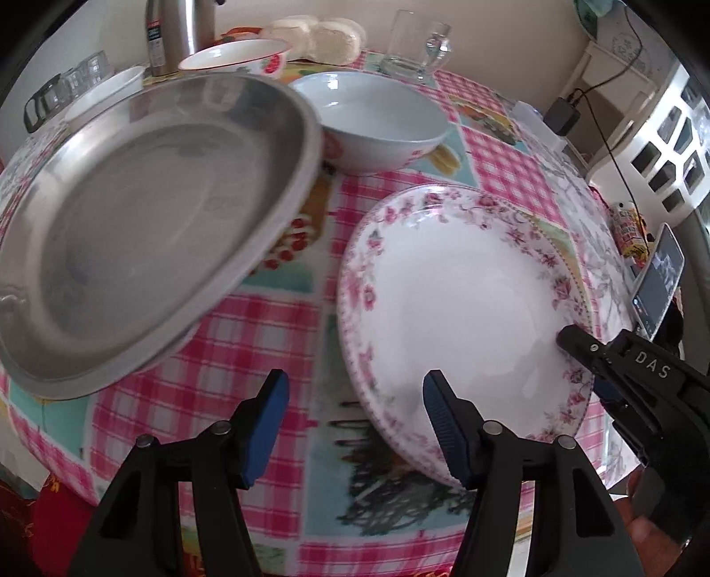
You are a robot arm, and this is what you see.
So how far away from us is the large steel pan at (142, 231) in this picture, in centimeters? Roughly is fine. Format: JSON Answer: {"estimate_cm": 11}
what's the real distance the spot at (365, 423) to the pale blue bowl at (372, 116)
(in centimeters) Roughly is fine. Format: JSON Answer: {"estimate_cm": 21}
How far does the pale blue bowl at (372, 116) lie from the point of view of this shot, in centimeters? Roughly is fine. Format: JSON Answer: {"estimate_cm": 18}
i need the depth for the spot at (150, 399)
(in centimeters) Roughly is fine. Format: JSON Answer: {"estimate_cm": 10}
